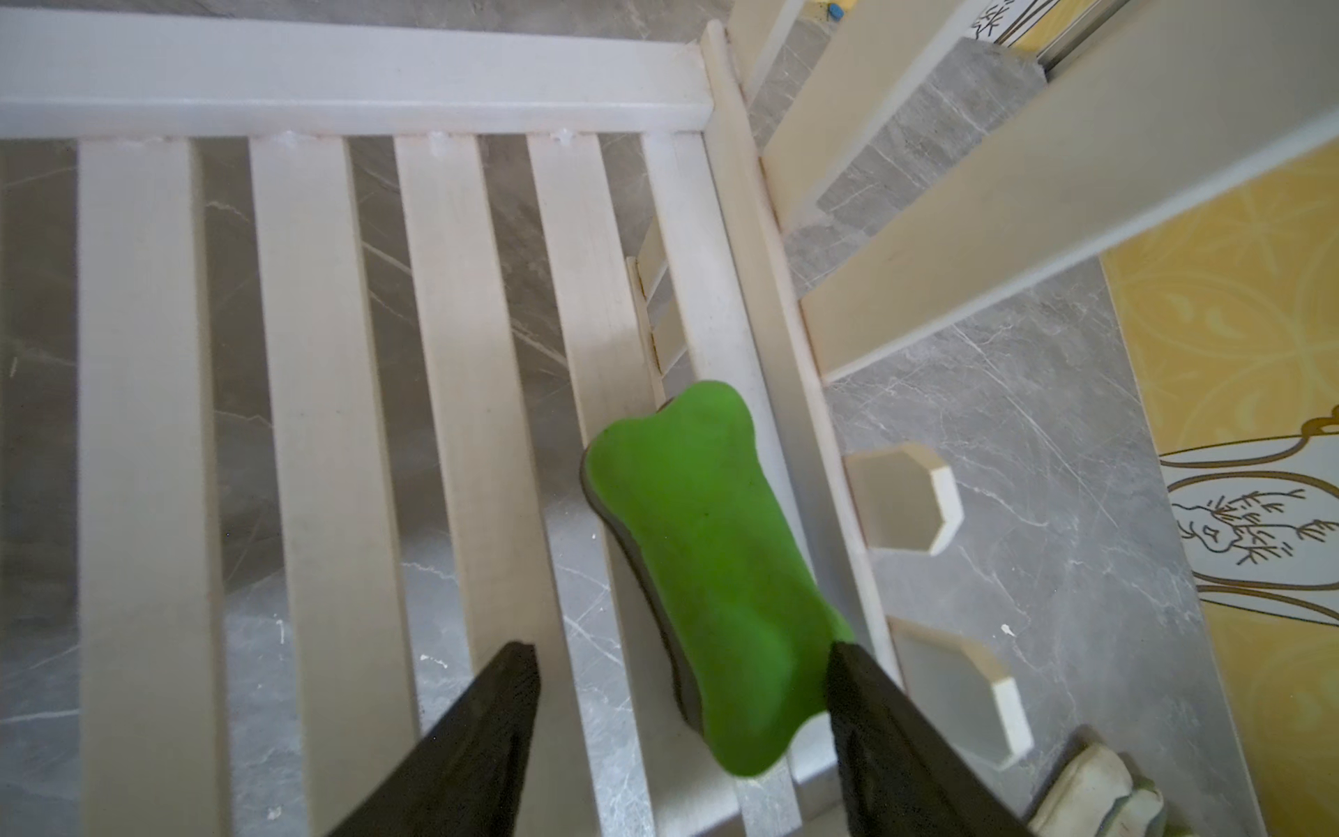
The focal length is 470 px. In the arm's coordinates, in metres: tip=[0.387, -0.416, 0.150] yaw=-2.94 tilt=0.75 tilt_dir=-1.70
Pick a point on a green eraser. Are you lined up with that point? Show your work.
Green eraser: at (676, 486)
Going straight down, the gripper lands at: (671, 669)
Error right in the image ≈ 0.001 m
Error up in the image ≈ 0.035 m
Image right, in the arm's axes = (cos(yaw), sin(yaw)) = (cos(-2.94), sin(-2.94)) = (-0.980, -0.200)
Image up, in the arm's axes = (-sin(yaw), cos(yaw)) = (0.200, -0.980)
Move = error right × image right + error up × image up = 0.001 × (-0.980, -0.200) + 0.035 × (0.200, -0.980) = (0.006, -0.035) m
Target = tip + move = (0.387, -0.416) + (0.006, -0.035) = (0.393, -0.451) m
Distance to move = √(0.006² + (-0.035)²) = 0.036 m
Lined up (within 0.02 m)? 0.036 ≥ 0.02, so no
